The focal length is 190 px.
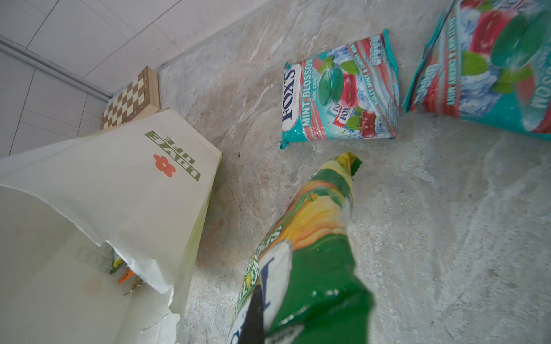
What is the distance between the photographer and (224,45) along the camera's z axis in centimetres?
41.7

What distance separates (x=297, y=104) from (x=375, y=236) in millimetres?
180

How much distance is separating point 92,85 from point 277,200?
0.797 m

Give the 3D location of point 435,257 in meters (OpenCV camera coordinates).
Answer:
(0.169, 0.067, 0.192)

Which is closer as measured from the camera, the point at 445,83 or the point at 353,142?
the point at 445,83

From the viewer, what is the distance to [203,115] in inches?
16.17

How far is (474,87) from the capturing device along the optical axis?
0.569 ft

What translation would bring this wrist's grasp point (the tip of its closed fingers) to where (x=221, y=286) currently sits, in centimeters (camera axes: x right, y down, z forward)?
(-7.0, 10.2, 21.9)

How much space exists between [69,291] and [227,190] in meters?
0.235

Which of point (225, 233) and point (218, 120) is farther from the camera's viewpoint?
point (218, 120)

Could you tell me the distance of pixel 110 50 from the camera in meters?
0.530

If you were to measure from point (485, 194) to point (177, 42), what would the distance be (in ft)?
2.113

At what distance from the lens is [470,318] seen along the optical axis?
174 mm

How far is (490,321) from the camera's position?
168 millimetres

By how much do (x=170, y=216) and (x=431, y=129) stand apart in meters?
0.284

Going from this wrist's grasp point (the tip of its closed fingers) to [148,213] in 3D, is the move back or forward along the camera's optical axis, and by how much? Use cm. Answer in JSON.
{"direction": "forward", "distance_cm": 6.3}

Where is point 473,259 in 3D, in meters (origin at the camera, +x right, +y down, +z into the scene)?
(0.194, 0.064, 0.180)

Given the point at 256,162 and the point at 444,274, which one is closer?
the point at 444,274

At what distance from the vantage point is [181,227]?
0.584ft

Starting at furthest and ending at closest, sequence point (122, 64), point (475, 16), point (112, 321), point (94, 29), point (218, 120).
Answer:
point (122, 64) → point (94, 29) → point (218, 120) → point (112, 321) → point (475, 16)

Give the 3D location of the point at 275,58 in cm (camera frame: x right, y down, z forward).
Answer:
(1.8, -20.9, 34.1)

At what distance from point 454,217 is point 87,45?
83.3cm

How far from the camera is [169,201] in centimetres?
18.3

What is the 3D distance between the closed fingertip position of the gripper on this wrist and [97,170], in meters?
0.150

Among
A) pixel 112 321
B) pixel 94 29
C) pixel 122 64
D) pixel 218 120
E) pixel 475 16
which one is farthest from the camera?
pixel 122 64

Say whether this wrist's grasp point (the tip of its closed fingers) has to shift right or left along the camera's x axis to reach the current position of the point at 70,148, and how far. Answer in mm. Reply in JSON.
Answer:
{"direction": "left", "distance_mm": 144}

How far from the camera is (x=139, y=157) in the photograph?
0.185 meters
